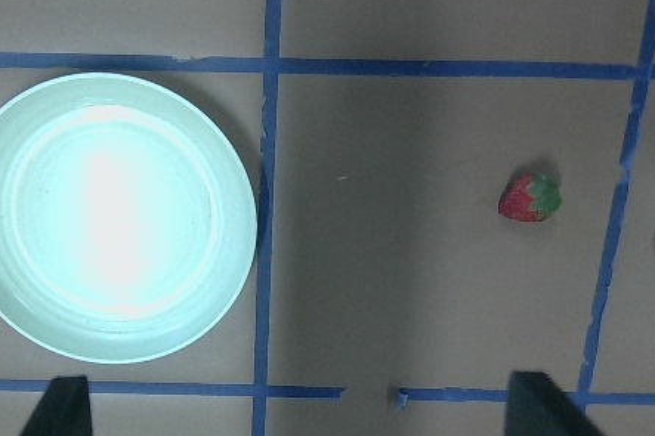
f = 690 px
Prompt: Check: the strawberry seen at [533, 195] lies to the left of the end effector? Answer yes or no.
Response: no

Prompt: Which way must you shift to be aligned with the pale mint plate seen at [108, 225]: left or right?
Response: left

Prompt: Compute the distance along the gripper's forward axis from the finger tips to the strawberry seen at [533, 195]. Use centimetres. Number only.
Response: 29

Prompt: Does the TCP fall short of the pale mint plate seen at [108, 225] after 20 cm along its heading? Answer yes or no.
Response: yes

